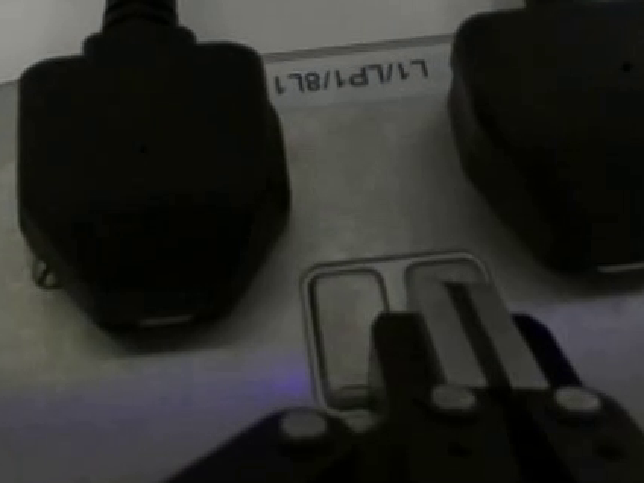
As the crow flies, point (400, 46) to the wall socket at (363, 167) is 3.0 cm.
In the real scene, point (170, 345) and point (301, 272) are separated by 2.7 cm, point to point.
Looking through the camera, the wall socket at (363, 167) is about 19.7 cm away.
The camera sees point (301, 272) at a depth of 18.6 cm.
